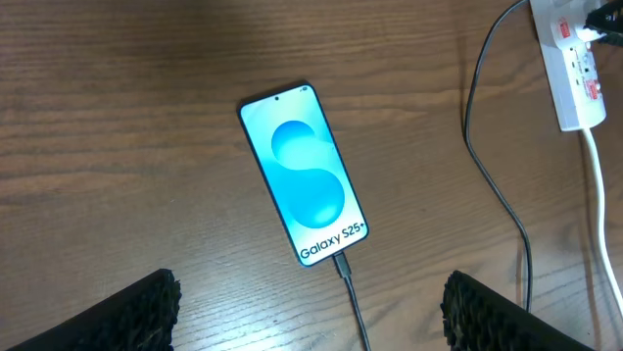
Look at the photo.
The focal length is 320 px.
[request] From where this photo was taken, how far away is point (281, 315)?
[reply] 28.7 cm
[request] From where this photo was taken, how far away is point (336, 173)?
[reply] 30.0 cm
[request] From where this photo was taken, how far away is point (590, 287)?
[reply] 41.6 cm
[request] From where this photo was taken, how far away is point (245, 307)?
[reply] 27.7 cm
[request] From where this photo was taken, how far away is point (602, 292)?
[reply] 42.3 cm
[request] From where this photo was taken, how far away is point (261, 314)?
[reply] 28.1 cm
